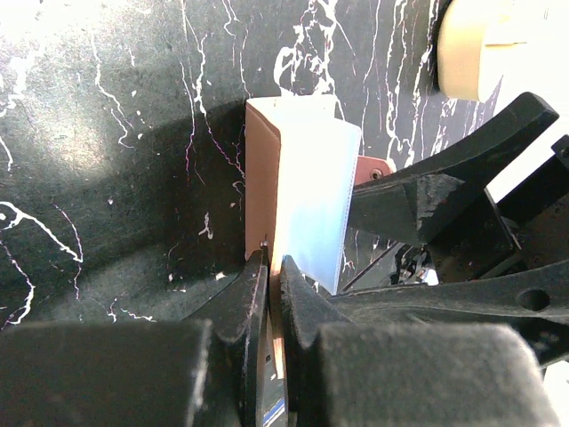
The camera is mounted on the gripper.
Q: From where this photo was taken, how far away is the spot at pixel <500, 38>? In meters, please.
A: 0.383 m
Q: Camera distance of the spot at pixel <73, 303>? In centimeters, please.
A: 14.2 cm
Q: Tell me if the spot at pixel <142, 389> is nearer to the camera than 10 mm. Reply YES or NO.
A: NO
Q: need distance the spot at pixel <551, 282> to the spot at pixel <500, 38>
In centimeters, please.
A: 37.2 cm
